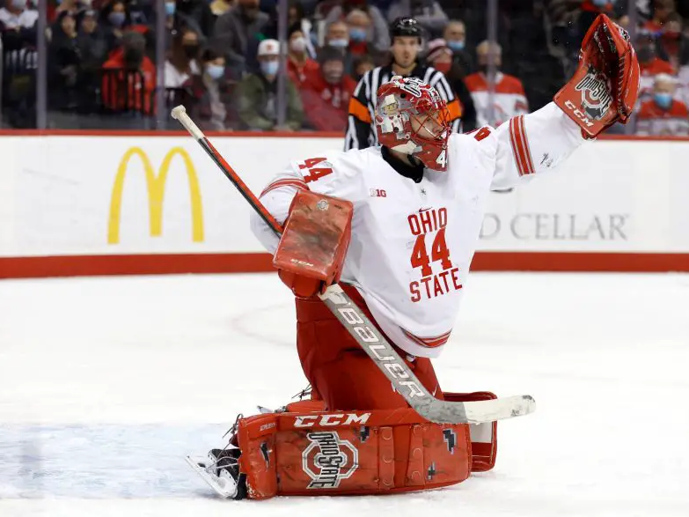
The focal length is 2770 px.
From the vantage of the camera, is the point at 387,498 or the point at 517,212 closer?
the point at 387,498

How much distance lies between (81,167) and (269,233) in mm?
9362

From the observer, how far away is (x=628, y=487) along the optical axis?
20.9 ft

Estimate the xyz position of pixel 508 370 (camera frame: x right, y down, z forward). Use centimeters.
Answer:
(58, 39, 976)

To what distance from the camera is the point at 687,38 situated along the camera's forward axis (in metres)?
17.1

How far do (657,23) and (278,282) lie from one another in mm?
3291

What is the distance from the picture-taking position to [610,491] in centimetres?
627

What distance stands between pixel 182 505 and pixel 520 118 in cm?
137

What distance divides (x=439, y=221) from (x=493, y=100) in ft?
34.4

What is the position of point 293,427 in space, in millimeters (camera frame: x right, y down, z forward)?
(-112, 372, 6102)

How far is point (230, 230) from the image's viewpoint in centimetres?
1595

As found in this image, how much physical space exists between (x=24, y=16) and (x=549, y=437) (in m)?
8.10

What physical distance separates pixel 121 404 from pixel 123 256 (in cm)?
732

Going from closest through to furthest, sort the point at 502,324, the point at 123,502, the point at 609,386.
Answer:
the point at 123,502, the point at 609,386, the point at 502,324

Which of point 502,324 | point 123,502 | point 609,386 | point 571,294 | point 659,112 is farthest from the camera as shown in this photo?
point 659,112

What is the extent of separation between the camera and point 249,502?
19.7 ft

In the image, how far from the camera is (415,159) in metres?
6.35

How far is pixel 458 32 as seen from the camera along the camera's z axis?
16.6 meters

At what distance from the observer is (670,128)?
1694cm

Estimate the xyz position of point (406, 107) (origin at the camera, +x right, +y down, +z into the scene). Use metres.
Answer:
(0.14, -0.34, 6.22)

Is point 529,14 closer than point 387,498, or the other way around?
point 387,498

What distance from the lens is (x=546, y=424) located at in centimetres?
784

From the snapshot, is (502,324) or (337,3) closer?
(502,324)
